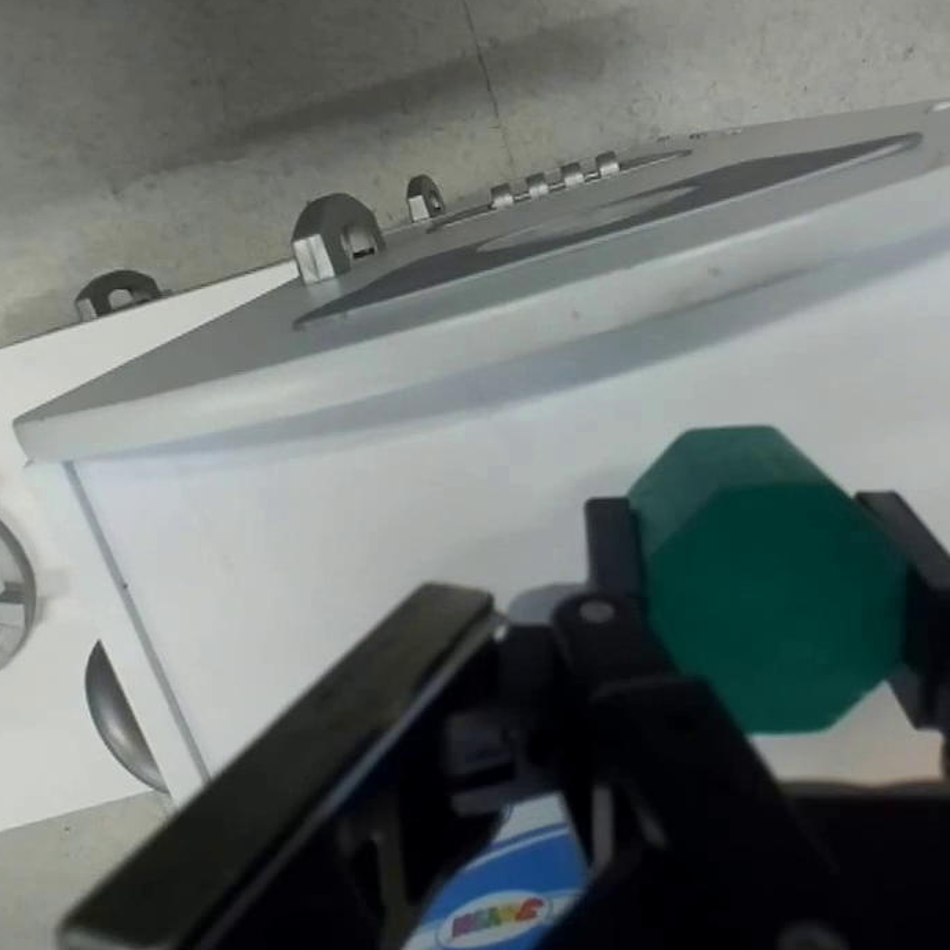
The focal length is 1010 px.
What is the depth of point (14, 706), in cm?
63.2
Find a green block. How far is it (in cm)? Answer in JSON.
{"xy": [775, 584], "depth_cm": 14.6}
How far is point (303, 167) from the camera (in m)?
1.00
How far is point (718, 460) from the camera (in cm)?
15.9
